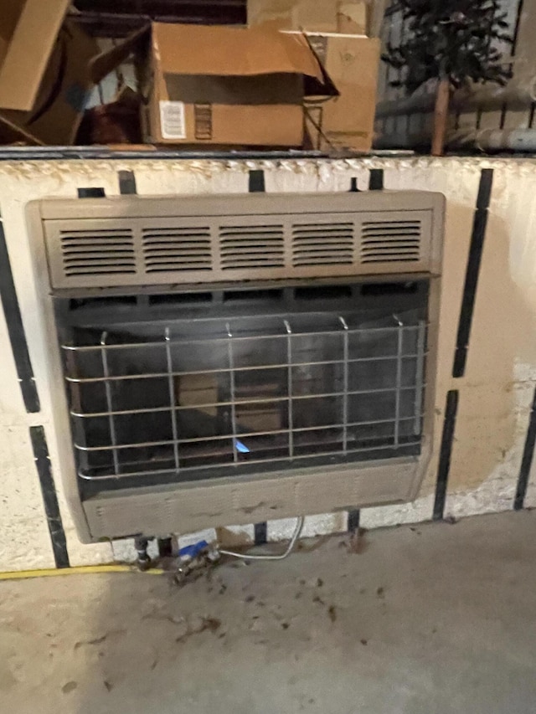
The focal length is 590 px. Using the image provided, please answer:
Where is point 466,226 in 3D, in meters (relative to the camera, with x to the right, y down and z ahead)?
(0.44, -0.29, 1.31)

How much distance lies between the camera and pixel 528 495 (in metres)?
1.63

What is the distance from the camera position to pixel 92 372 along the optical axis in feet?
3.72

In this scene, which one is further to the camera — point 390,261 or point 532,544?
point 532,544

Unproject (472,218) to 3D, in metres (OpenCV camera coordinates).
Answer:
(0.46, -0.31, 1.31)

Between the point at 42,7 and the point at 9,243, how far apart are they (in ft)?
1.68

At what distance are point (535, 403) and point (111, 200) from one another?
1.15 m

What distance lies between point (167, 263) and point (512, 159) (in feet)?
2.65

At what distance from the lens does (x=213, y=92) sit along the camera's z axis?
1179 mm

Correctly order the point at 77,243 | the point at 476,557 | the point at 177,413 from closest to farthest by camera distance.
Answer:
the point at 77,243 < the point at 177,413 < the point at 476,557

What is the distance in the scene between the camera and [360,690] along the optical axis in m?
1.15

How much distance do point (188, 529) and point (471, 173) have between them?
986 mm

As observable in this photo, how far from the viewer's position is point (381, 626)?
4.24 ft

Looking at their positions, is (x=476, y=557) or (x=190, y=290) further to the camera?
(x=476, y=557)

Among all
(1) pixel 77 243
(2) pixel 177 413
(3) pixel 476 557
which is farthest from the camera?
(3) pixel 476 557

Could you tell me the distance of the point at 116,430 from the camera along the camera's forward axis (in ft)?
3.83

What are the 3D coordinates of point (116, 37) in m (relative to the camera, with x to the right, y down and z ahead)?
(-0.47, -0.99, 1.82)

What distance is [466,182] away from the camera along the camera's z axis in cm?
128

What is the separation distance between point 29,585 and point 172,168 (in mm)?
1022

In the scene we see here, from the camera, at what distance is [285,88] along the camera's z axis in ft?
3.96

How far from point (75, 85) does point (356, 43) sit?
2.10 ft

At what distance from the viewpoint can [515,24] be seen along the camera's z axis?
1781 millimetres

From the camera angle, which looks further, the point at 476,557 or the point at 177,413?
the point at 476,557
